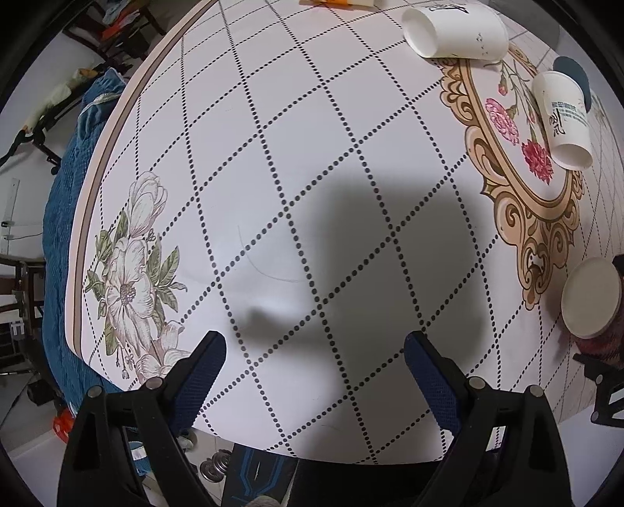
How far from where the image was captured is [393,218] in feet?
0.469

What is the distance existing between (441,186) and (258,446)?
23.7 cm

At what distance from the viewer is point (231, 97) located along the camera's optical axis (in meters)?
0.151

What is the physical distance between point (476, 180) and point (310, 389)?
189 millimetres

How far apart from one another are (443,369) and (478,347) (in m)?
0.093

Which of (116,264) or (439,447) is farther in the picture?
(116,264)

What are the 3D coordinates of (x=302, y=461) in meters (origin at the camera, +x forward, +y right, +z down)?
(0.143, -0.009, 0.156)

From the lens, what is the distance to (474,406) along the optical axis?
0.179 ft

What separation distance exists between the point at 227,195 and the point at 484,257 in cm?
18.5

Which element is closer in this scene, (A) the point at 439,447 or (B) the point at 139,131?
(A) the point at 439,447

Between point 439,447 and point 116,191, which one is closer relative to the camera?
point 439,447

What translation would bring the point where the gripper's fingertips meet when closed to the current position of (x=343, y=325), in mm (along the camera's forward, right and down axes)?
(13, 18, 3)

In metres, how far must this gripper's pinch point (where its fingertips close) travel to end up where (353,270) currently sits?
0.042

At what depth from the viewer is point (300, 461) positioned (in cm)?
14.4

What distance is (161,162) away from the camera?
0.154 m

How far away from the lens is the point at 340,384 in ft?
0.470

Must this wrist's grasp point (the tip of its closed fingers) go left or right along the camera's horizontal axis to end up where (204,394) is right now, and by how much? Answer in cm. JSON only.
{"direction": "left", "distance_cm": 4.7}

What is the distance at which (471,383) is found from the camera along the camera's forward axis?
66mm

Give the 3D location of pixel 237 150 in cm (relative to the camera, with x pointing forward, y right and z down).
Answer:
(15.0, -5.4, -8.1)

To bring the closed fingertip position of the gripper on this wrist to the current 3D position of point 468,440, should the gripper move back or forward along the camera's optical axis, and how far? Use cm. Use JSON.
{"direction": "back", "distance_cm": 8.8}

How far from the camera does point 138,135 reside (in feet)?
0.516

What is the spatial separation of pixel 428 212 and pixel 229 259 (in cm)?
13.4

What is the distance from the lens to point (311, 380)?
14.4 centimetres

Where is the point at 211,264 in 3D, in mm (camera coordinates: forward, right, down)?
(150, -69, -1)

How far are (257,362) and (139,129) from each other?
23.7 cm
